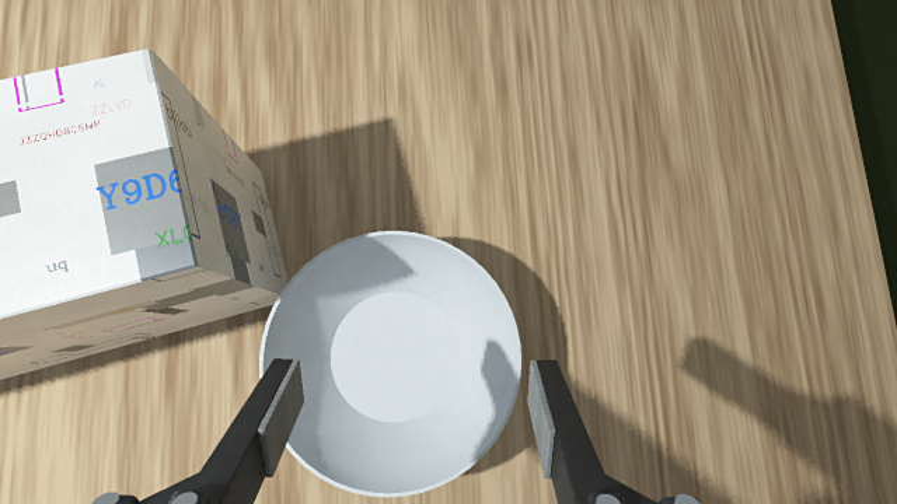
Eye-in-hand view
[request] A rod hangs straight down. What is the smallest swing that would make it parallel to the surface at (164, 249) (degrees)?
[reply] 90°
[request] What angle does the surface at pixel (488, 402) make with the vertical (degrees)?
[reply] 28°
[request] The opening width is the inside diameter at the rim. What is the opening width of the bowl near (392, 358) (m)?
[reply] 0.116 m
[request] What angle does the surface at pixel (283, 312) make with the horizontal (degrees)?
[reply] 70°
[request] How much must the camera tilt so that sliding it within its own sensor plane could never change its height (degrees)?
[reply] 11°
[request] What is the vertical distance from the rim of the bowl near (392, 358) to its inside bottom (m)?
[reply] 0.043 m
